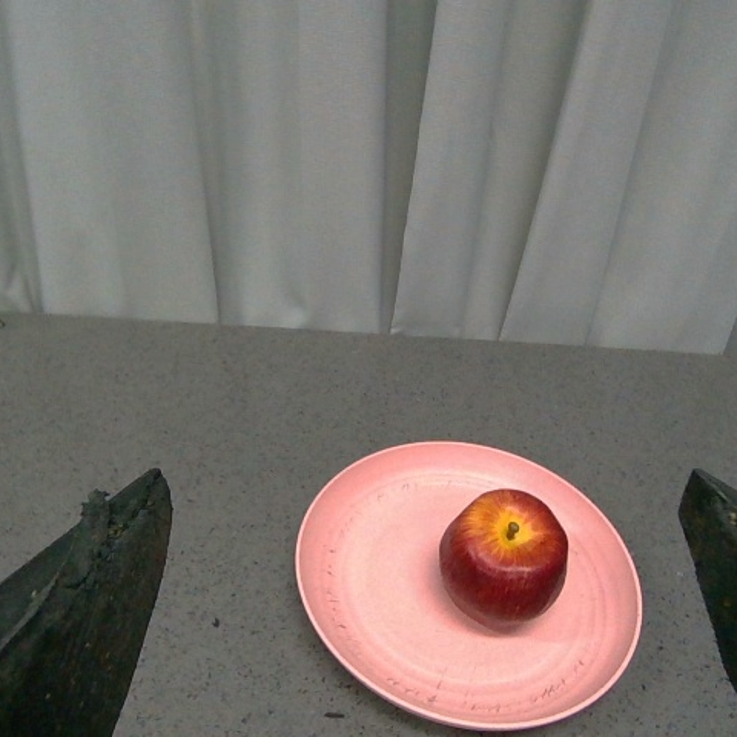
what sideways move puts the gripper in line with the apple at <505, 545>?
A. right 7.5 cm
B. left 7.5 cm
A

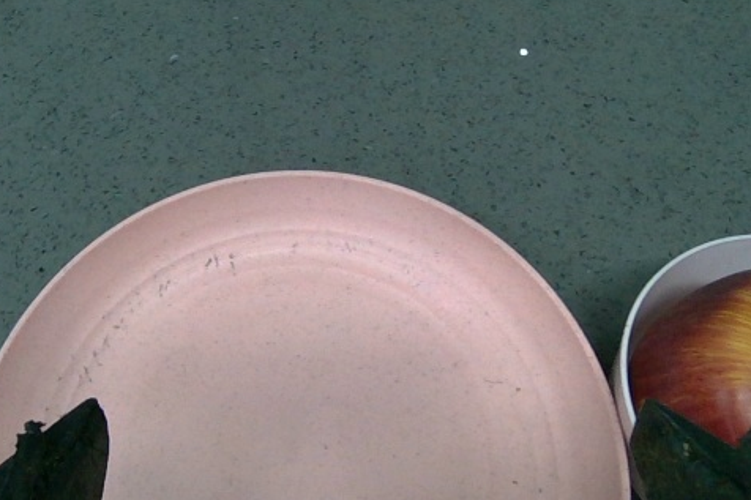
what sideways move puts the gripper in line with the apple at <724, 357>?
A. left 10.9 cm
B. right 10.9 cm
B

